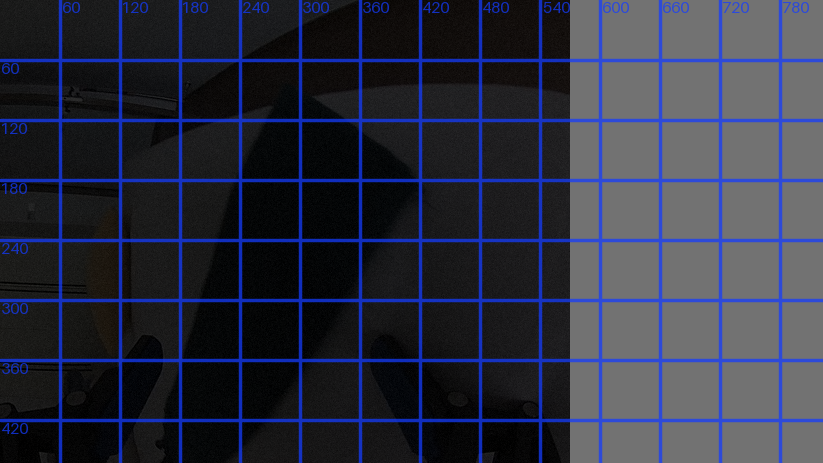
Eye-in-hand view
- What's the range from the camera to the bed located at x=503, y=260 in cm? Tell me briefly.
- 8.2 cm, roughly.
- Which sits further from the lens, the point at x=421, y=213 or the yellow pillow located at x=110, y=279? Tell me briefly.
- the yellow pillow located at x=110, y=279
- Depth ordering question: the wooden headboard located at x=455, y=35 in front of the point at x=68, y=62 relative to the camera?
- yes
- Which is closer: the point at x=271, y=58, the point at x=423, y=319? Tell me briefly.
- The point at x=423, y=319, it seems.
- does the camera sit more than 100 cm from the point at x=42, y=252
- yes
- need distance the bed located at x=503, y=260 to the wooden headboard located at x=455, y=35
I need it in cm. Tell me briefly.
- About 110.1 cm apart.
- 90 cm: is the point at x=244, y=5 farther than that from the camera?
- yes
